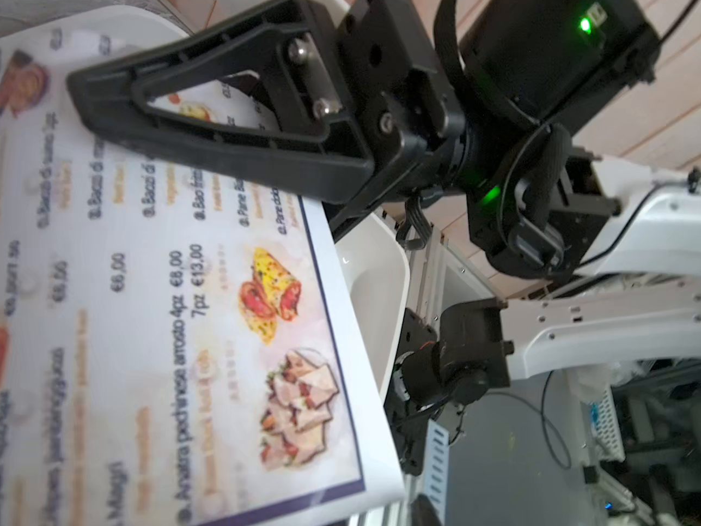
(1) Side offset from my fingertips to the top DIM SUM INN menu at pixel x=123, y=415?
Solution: Left 0.059 m.
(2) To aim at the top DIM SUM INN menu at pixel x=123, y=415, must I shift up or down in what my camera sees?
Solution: Up.
